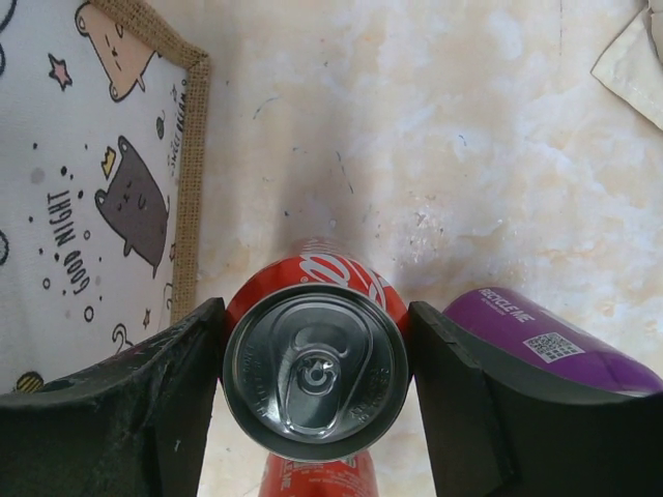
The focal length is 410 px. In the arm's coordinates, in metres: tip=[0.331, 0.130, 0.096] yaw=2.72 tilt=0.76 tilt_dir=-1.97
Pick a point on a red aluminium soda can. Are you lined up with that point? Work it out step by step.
Red aluminium soda can: at (314, 375)
Where the gripper would land, going straight down: (321, 306)
Offset right in the image ≈ -0.001 m
Offset up in the image ≈ -0.012 m
Image right, in the arm's axes = (cos(yaw), sin(yaw)) = (cos(2.72), sin(2.72)) = (-0.912, 0.409)
Image up, in the arm's axes = (-sin(yaw), cos(yaw)) = (-0.409, -0.912)
Move = offset right · image right + offset up · image up = -0.001 · (-0.912, 0.409) + (-0.012) · (-0.409, -0.912) = (0.006, 0.011) m
Goal = tip + move = (0.331, 0.130) + (0.006, 0.011) = (0.337, 0.141) m
Distance to move = √(0.006² + 0.011²) = 0.013 m
Lined up (within 0.02 m)? 0.013 < 0.02, so yes
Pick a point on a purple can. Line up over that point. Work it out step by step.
Purple can: at (549, 347)
Where the gripper would land, going straight down: (321, 306)
Offset right in the image ≈ 0.082 m
Offset up in the image ≈ -0.012 m
Image right, in the arm's axes = (cos(yaw), sin(yaw)) = (cos(2.72), sin(2.72)) = (-0.912, 0.409)
Image up, in the arm's axes = (-sin(yaw), cos(yaw)) = (-0.409, -0.912)
Move = offset right · image right + offset up · image up = 0.082 · (-0.912, 0.409) + (-0.012) · (-0.409, -0.912) = (-0.070, 0.044) m
Goal = tip + move = (0.331, 0.130) + (-0.070, 0.044) = (0.261, 0.174) m
Distance to move = √((-0.070)² + 0.044²) = 0.083 m
Lined up before the move (within 0.02 m)? 0.083 ≥ 0.02, so no
